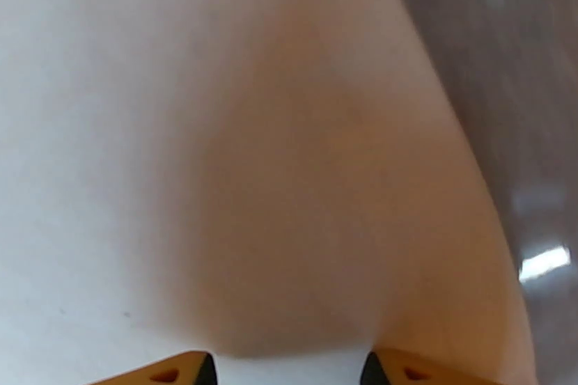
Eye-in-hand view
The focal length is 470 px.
Question: Find the gripper displacement, left-right and up-down in the camera view, that aligns it with the white fabric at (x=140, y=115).
A. left by 0.03 m, up by 0.05 m
B. right by 0.03 m, up by 0.05 m
C. left by 0.03 m, down by 0.05 m
D. right by 0.03 m, down by 0.05 m
Answer: A

Question: Depth of the white fabric from the viewer?
A. 0.19 m
B. 0.87 m
C. 0.41 m
D. 0.09 m
Answer: D

